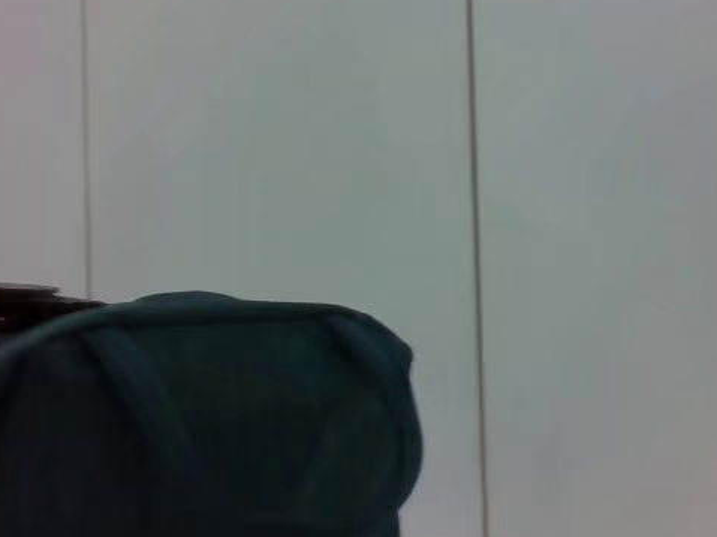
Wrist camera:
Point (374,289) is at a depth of 72.8 cm.
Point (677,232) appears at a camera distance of 61.8 cm.
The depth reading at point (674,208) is 61.8 cm.
